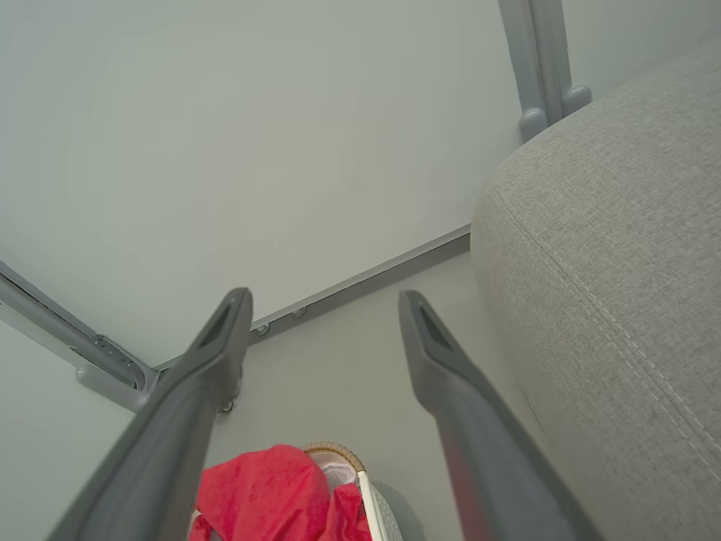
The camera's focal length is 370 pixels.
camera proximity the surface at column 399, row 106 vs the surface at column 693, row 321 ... surface at column 693, row 321
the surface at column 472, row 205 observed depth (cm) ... 71.1
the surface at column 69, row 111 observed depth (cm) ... 48.7
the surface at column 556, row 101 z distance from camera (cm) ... 61.3
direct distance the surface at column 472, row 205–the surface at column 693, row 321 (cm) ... 53.2
